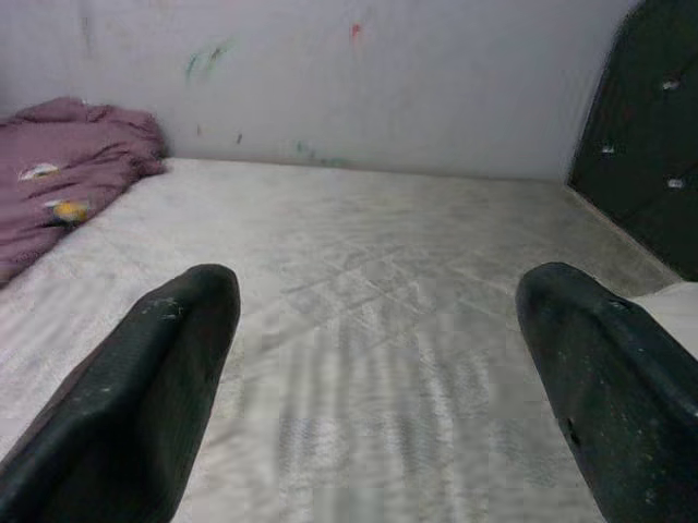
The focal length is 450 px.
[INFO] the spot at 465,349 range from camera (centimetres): 67.5
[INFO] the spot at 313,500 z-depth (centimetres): 45.5
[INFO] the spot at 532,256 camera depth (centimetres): 93.9
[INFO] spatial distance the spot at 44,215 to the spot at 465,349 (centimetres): 83.6
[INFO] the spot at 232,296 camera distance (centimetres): 10.2
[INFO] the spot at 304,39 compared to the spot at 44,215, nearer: spot at 44,215
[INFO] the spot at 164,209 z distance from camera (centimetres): 100.5
